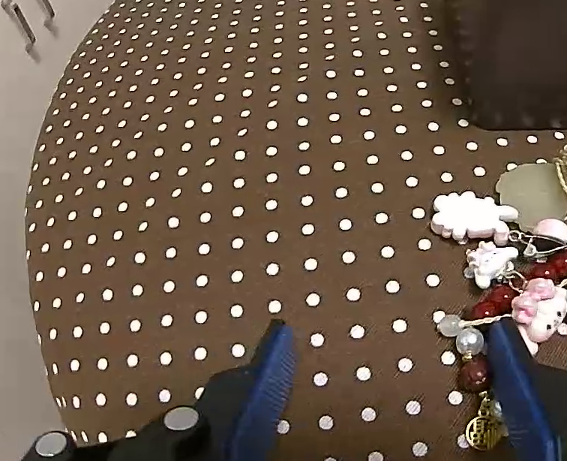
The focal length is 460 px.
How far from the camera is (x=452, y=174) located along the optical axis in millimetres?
145

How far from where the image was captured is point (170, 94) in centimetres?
19.8

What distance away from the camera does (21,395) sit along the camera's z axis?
64.2 cm

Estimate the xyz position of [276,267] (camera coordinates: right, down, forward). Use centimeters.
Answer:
(-0.2, 1.1, 14.2)

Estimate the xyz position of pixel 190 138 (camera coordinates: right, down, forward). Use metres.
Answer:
(-0.038, -0.035, 0.178)

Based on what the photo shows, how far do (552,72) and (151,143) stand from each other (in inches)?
5.94

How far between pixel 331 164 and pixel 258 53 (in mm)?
76

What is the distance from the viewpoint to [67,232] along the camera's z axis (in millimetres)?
167

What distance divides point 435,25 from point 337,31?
0.045m

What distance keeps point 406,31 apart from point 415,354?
5.68 inches

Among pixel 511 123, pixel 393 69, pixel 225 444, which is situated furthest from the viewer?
pixel 393 69

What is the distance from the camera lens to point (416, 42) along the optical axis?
18.4 centimetres

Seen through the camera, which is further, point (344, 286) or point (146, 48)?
point (146, 48)

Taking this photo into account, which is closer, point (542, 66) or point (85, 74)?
point (542, 66)

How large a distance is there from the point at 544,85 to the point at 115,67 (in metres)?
0.199

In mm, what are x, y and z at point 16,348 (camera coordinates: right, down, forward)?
(-445, 186, 646)

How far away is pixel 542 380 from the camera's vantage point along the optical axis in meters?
0.079

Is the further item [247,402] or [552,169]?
[552,169]

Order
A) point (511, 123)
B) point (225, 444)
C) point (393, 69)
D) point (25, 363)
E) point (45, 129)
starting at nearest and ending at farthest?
point (225, 444), point (511, 123), point (393, 69), point (45, 129), point (25, 363)

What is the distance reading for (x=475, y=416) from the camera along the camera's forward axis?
10.5 cm

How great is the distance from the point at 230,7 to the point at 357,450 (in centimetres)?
21.7

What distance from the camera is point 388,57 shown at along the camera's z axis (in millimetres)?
182

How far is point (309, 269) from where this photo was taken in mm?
139
